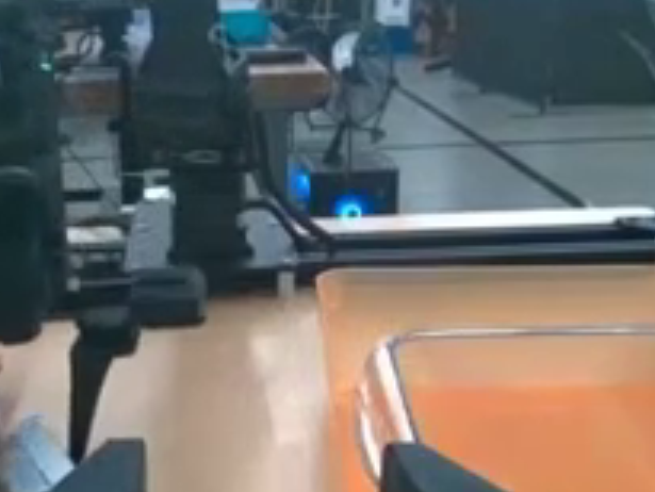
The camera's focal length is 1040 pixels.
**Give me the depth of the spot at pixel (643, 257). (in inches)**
30.5 inches.

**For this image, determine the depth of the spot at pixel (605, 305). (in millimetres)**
644 millimetres.

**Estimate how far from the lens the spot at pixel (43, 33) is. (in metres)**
0.416 metres.

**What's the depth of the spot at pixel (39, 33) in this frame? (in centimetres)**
41.0 centimetres.

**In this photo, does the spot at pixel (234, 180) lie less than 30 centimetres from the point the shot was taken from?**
No.

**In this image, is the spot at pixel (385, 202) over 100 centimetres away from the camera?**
Yes.

